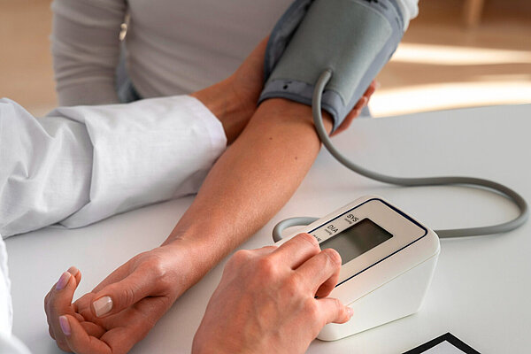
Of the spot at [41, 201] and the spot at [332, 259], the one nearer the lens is the spot at [332, 259].
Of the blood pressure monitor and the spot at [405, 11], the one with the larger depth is the spot at [405, 11].
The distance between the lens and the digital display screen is 77.1 cm.
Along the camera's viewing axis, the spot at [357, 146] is 101.9 cm out.
